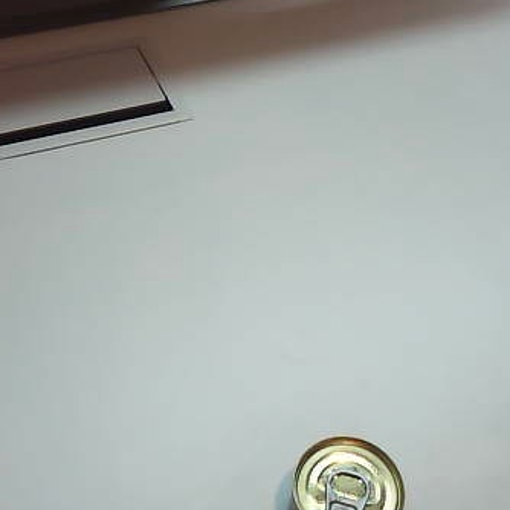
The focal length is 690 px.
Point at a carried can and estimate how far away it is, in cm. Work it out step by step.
Location: (345, 500)
Edges: (292, 496), (402, 508)
Size in the image = sqrt((402 - 292)**2 + (508 - 496)**2) = 111 px
Actual size ~ 5.2 cm
Depth = focal length * actual size / size in the image = 690 * 5.2 / 111 = 32.3 cm
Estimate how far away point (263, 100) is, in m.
0.573
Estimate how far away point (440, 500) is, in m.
0.373
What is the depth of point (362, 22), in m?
0.653
